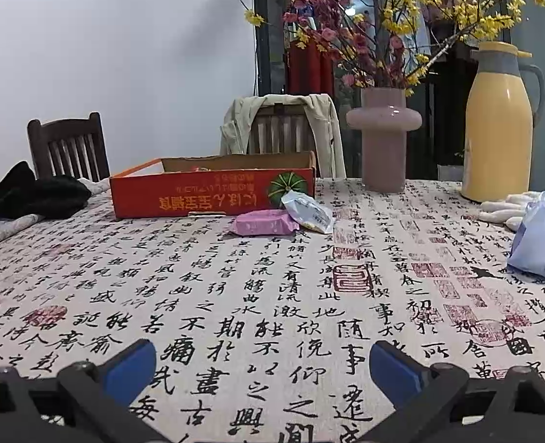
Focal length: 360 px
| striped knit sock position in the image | not in frame |
| range the pink vase at (x=385, y=137) to the spot at (x=162, y=231) | 0.43 meters |
| the pink packet depth estimate | 0.44 meters |
| the spot at (x=44, y=388) camera depth | 0.07 meters |
